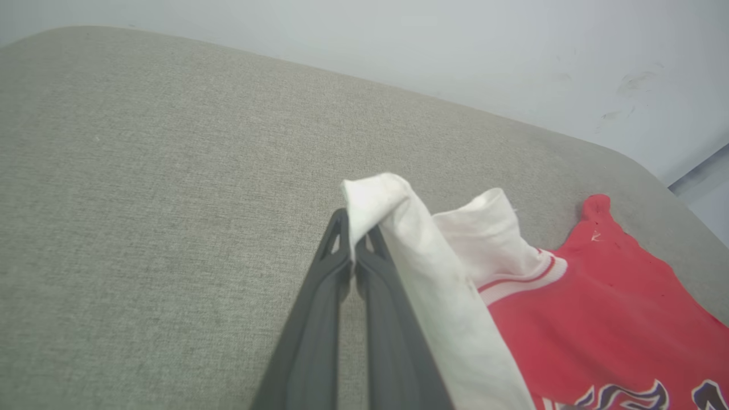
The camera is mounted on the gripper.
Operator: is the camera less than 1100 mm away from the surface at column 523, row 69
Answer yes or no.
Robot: Yes.
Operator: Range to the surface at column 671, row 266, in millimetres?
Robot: 309 mm.
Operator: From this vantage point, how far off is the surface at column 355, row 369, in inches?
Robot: 6.5 in.
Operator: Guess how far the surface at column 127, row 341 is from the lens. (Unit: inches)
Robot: 5.5 in.
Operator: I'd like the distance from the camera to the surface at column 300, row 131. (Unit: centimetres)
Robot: 28.6 cm.
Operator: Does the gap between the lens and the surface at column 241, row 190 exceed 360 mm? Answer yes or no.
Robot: No.
